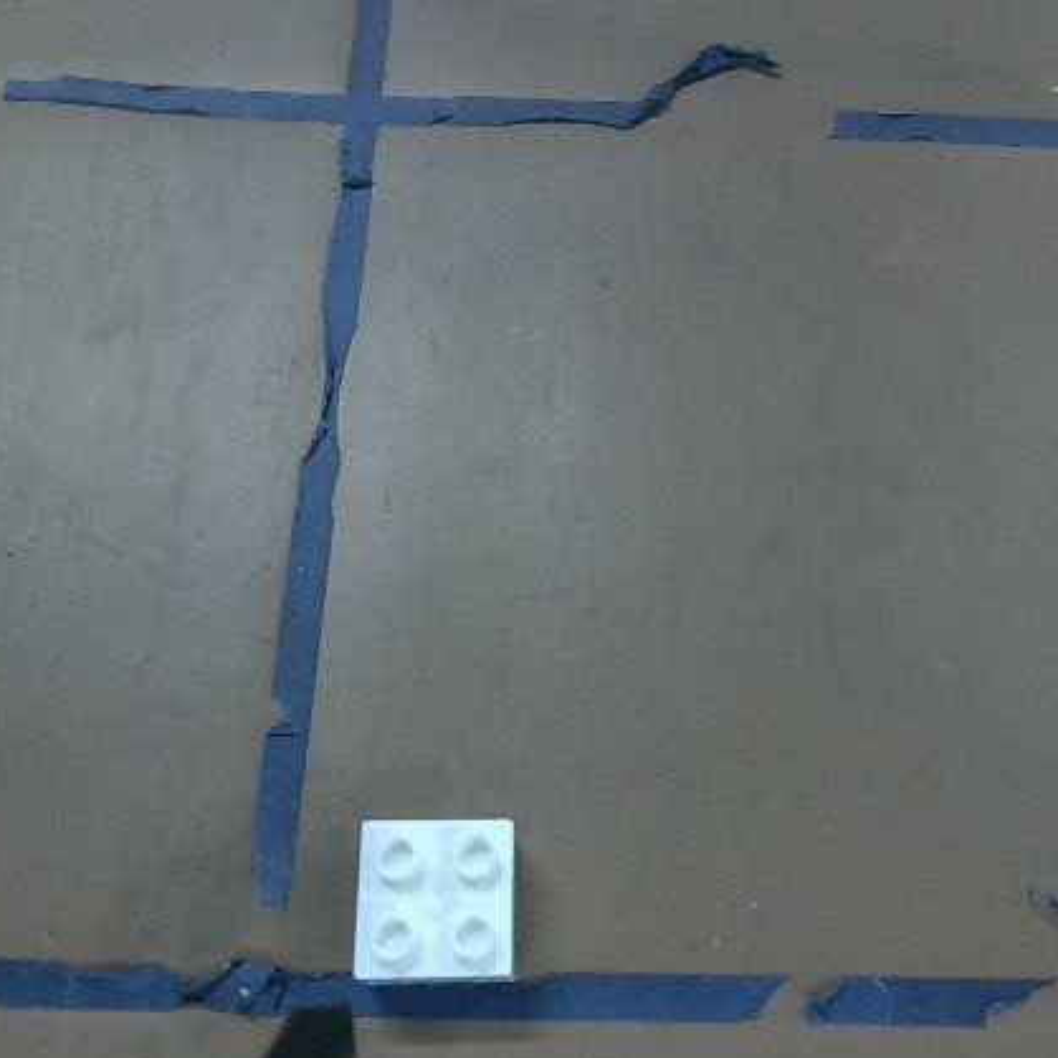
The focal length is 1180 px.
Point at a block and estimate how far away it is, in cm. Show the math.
Position in the image: (431, 874)
Opposite edges: (432, 821), (432, 980)
Size in the image = 980 − 821 = 159 px
Real size ≈ 3.2 cm
Distance = focal length × real size ÷ size in the image = 1180 × 3.2 ÷ 159 = 23.7 cm
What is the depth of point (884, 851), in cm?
26.7
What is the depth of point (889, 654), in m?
0.283
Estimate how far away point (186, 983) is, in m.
0.252
